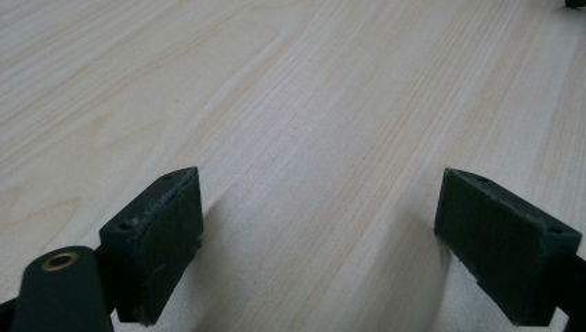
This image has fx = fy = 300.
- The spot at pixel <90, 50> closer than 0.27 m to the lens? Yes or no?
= yes
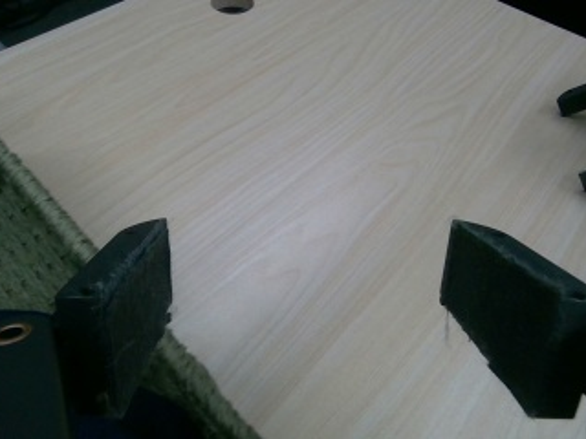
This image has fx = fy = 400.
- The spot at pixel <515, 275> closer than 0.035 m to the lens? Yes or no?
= no
